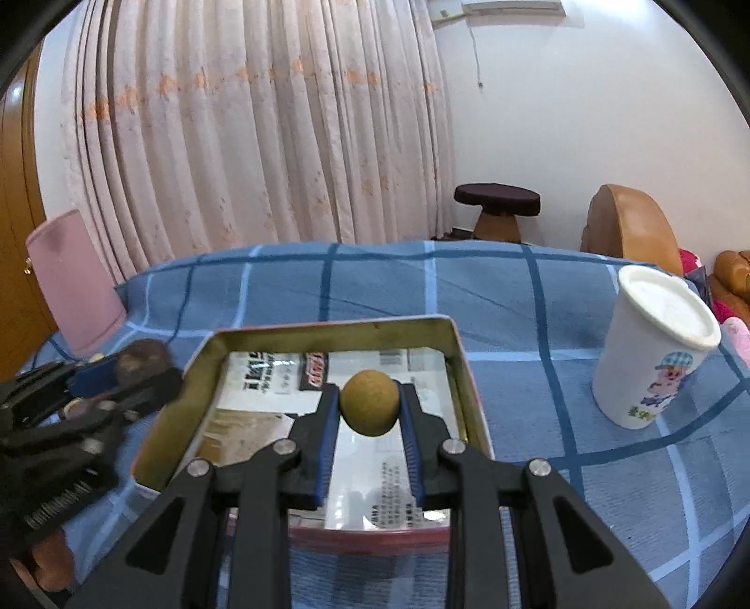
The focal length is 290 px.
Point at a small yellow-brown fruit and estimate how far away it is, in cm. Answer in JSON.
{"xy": [368, 400], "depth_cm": 10.6}
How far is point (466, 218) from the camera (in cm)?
231.8
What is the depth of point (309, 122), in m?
1.07
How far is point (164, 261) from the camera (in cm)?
88.7
